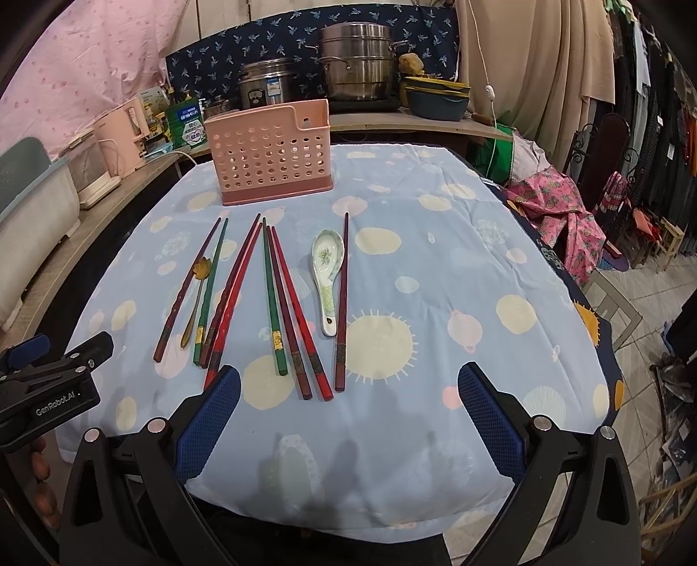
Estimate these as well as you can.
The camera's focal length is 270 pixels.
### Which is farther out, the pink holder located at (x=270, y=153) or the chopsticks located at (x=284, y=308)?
I think the pink holder.

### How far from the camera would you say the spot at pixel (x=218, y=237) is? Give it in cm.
33.7 centimetres.

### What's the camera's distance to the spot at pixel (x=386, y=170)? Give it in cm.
It's roughly 45.9 centimetres from the lens.

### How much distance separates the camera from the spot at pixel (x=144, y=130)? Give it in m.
It's 0.542 metres away.

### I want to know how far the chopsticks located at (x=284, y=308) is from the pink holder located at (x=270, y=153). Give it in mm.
I get 252 millimetres.

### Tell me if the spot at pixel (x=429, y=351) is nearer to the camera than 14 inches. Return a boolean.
True

